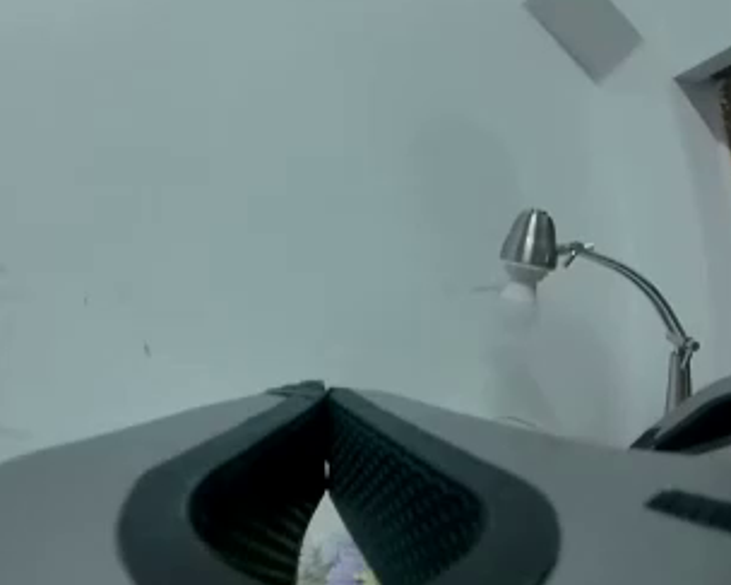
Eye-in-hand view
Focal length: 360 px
1. Camera-to-spot at pixel (34, 304) range?
A. 13.3 cm
B. 21.2 cm
C. 33.8 cm
C.
2. Give me the depth of the spot at pixel (494, 343).
A. 25.7 cm
B. 53.0 cm
B.
3. Say how far the spot at pixel (34, 304) is from the spot at pixel (494, 343).
A. 113.4 cm
B. 61.0 cm
C. 32.8 cm
D. 17.6 cm
B.
